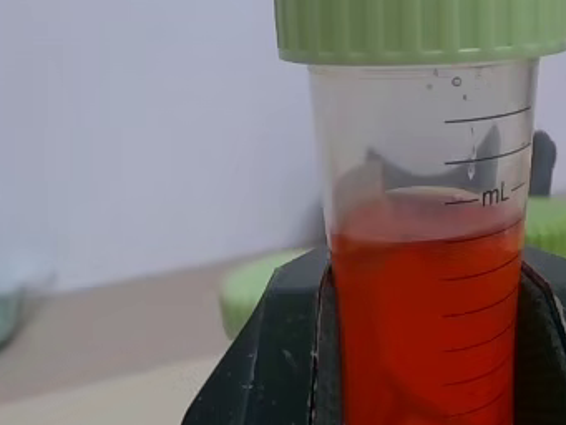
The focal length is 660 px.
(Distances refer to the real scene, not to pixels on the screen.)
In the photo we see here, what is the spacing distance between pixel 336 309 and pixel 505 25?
4.0 cm

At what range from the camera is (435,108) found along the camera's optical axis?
68mm

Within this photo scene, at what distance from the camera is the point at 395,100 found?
0.068 meters

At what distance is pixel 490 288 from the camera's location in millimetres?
73

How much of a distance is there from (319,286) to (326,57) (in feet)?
0.093

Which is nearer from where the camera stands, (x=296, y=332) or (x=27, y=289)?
(x=296, y=332)

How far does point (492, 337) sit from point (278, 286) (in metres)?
0.026

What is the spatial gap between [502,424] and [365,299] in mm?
25

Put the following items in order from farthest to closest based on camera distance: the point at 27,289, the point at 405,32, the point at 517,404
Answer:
the point at 27,289, the point at 517,404, the point at 405,32

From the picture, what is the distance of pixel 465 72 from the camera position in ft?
0.218

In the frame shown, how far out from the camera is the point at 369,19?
2.45 inches

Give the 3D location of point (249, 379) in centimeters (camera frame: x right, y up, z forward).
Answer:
(-0.3, -1.7, 6.7)

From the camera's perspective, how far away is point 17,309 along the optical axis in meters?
0.499

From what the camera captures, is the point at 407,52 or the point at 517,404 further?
the point at 517,404

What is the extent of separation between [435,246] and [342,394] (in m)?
0.026

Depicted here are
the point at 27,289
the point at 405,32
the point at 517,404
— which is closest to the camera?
the point at 405,32

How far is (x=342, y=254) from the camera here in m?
0.078

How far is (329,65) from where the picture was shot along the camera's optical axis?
67mm

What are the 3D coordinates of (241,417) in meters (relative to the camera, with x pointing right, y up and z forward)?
(-0.004, -0.019, 0.063)

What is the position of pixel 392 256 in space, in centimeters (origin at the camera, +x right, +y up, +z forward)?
(1.2, -0.5, 7.3)

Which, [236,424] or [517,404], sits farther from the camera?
[517,404]

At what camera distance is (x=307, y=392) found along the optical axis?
6.3 centimetres
